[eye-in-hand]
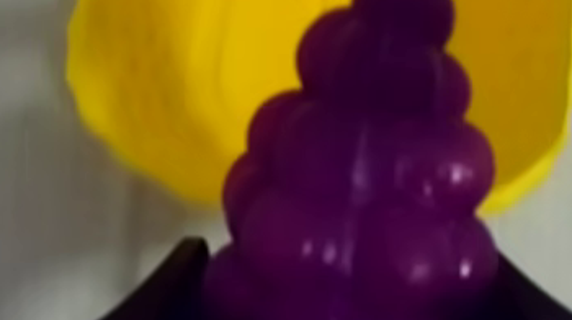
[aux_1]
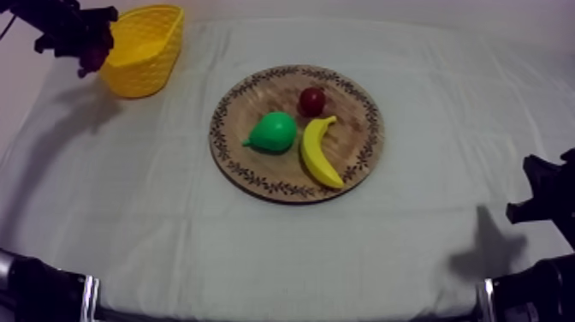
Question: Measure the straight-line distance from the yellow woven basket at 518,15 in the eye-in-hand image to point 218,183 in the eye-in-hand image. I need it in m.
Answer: 0.153 m.

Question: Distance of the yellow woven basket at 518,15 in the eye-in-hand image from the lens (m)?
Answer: 0.264 m.

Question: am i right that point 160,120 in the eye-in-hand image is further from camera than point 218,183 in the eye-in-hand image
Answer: Yes.

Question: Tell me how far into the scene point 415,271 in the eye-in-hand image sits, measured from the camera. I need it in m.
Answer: 0.101 m.

